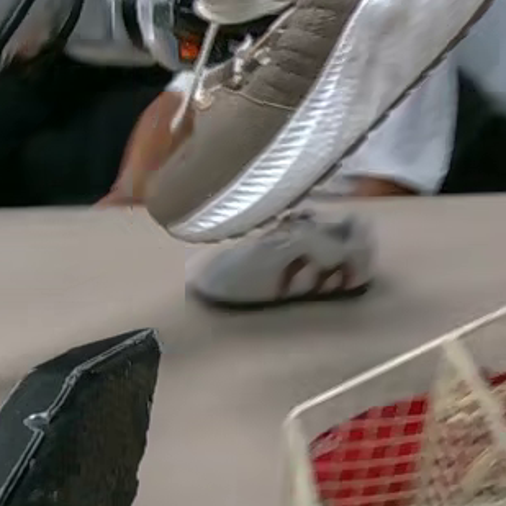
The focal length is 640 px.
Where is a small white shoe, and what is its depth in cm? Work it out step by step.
Location: (311, 259)
Endpoints: (197, 269), (374, 249)
Size in pixels = √((374 − 197)² + (269 − 249)²) = 178 px
Physical size ≈ 13.7 cm
Distance = focal length × physical size / size in pixels = 640 × 13.7 / 178 = 49.3 cm
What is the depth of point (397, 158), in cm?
89.5
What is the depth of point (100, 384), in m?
0.079
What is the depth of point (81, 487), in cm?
7.2
